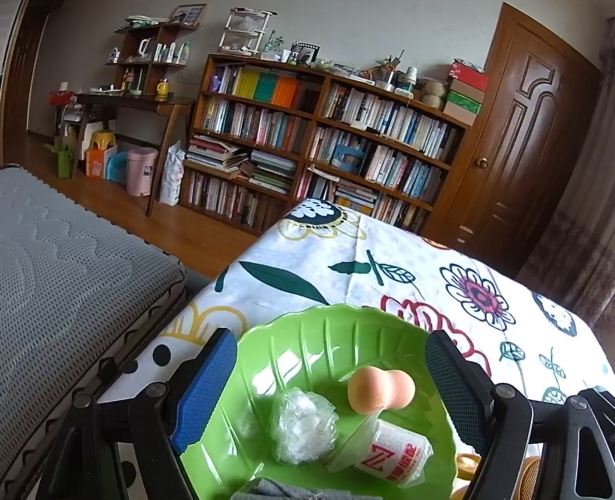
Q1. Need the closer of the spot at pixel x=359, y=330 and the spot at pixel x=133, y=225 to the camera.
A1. That's the spot at pixel x=359, y=330.

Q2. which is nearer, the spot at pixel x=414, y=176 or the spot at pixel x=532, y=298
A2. The spot at pixel x=532, y=298 is closest.

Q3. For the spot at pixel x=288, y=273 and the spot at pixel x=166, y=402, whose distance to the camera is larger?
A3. The spot at pixel x=288, y=273 is farther.

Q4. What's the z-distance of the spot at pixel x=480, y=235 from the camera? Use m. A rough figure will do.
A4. Depth: 1.63 metres.

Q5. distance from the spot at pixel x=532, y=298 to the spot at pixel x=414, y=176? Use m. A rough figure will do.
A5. 1.17 metres or so.

